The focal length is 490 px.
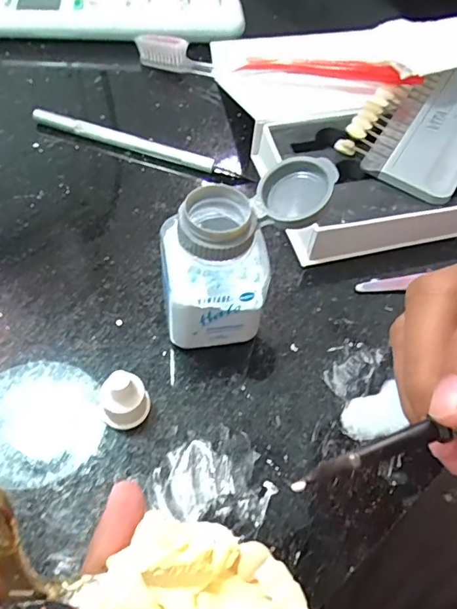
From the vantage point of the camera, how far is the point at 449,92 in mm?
291

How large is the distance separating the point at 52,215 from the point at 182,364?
0.11 m

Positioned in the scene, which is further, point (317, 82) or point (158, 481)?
point (317, 82)

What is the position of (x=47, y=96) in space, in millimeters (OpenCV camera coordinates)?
(-117, -135, 316)

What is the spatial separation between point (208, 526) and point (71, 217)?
0.557ft

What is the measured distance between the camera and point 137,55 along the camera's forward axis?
347 millimetres

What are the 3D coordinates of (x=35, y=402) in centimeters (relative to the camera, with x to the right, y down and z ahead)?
(-8.1, 4.1, 20.3)

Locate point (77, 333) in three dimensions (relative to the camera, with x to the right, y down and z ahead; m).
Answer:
(-0.069, 0.013, 0.223)

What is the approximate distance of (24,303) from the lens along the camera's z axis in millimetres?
229

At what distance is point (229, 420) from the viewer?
206 mm

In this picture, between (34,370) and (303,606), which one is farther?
(34,370)

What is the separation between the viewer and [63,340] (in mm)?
220

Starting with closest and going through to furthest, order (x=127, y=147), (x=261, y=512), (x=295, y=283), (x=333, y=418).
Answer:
(x=261, y=512) < (x=333, y=418) < (x=295, y=283) < (x=127, y=147)

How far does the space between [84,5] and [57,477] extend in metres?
0.32

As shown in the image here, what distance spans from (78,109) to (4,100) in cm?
4.6

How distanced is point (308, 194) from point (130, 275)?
0.331 feet

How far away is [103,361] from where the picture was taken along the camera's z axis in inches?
8.51

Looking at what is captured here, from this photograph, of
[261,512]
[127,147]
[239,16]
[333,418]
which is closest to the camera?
[261,512]

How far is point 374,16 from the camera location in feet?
1.74

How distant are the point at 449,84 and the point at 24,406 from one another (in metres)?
0.29

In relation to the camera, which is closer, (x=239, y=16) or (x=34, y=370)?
(x=34, y=370)

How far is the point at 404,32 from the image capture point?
1.158 feet

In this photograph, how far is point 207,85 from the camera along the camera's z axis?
0.34 m
